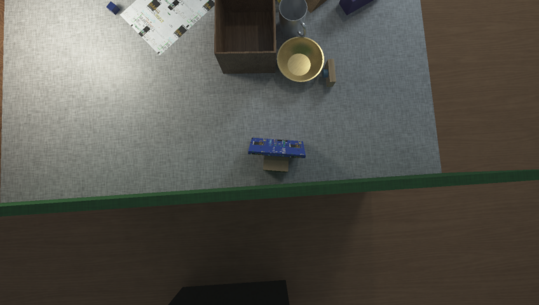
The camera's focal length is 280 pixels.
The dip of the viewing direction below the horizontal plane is 85°.
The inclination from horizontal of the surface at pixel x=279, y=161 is 0°.
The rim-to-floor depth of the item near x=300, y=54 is 4.5 cm.
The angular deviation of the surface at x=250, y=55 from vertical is 2°.
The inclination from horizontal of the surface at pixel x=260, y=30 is 0°.
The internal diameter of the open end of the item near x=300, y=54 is 14.7 cm.
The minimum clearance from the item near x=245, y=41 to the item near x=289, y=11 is 1.3 cm.
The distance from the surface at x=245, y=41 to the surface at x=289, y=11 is 18.1 cm.
